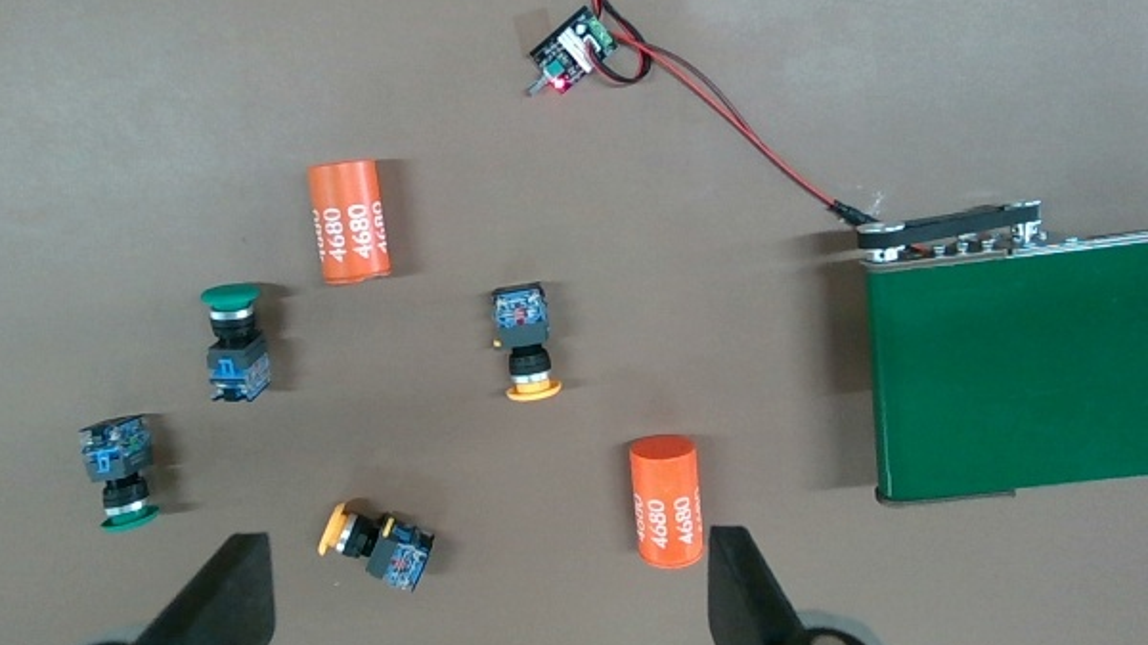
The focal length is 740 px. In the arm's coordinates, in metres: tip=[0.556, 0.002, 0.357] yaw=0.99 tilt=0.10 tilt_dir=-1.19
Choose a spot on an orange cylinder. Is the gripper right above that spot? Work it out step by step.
Orange cylinder: at (347, 201)
Where the gripper would land: (558, 265)
Gap right in the picture: about -0.136 m
Gap up in the picture: about 0.050 m
Picture right, in the arm's axes = (cos(yaw), sin(yaw)) = (cos(0.99), sin(0.99)) = (0.549, 0.836)
Picture up, in the arm's axes = (-sin(yaw), cos(yaw)) = (-0.836, 0.549)
Move = gap right * picture right + gap up * picture up = -0.136 * (0.549, 0.836) + 0.050 * (-0.836, 0.549) = (-0.116, -0.086) m
Target = tip + move = (0.556, 0.002) + (-0.116, -0.086) = (0.440, -0.084) m
Length of the move = sqrt((-0.116)^2 + (-0.086)^2) = 0.144 m
Lined up (within 0.02 m)? 0.144 >= 0.02, so no
